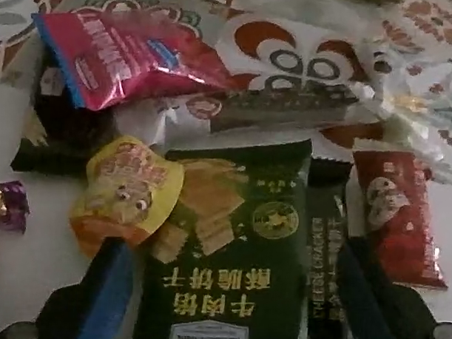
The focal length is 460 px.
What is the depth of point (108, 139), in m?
0.160
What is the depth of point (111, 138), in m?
0.160
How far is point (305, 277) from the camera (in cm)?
12.1
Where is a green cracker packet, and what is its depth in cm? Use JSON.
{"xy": [221, 309], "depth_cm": 11.4}
